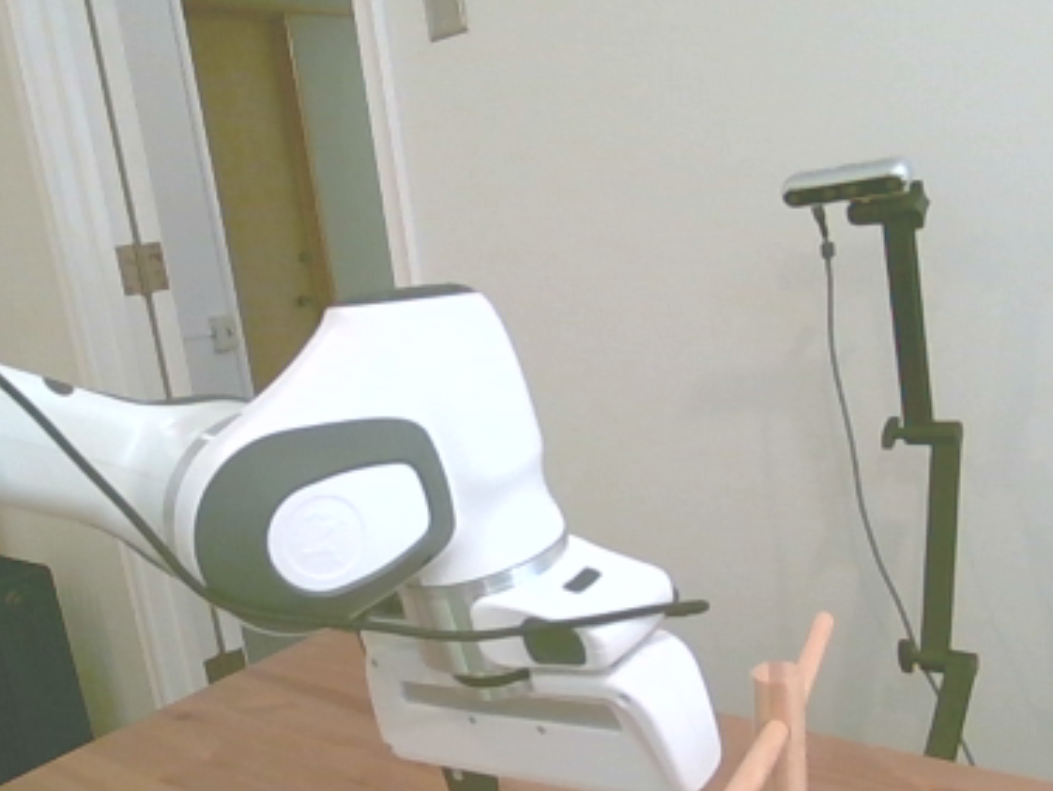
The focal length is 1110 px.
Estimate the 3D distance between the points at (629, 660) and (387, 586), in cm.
11.2
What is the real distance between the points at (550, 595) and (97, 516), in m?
0.217
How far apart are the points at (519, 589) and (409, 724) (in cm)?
14.0
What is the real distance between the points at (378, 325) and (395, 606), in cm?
17.8
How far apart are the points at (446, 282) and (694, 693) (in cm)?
21.3
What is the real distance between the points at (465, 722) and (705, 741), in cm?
13.0
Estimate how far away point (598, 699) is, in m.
0.511
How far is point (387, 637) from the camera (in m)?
0.587
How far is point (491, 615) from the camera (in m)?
0.497
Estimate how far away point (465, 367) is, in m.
0.476
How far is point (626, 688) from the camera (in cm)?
48.4
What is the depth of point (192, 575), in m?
0.453
